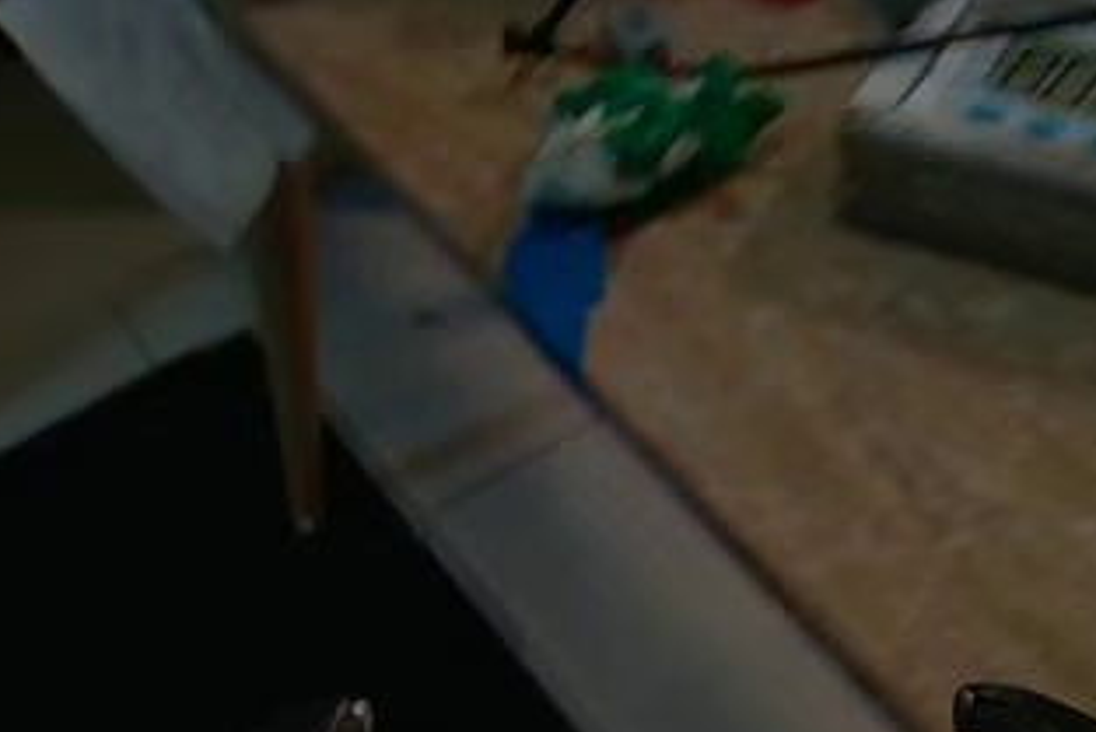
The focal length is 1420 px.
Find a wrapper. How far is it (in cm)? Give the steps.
Position in the image: (628, 134)
Edges: (544, 134), (761, 134)
Span in pixels = 761 - 544 = 217 px
True span ≈ 4.0 cm
Depth = focal length × true span / span in pixels = 1420 × 4.0 / 217 = 26.2 cm
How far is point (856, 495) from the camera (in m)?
0.207
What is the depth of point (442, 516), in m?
1.132
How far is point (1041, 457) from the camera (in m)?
0.204
